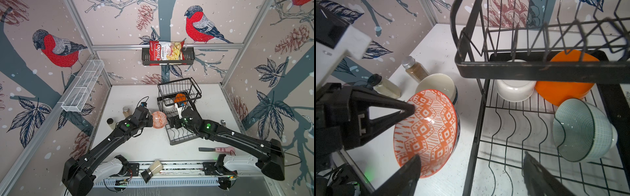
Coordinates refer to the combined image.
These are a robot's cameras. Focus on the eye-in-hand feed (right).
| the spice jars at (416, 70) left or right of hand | left |
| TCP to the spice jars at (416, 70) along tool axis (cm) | 32 |
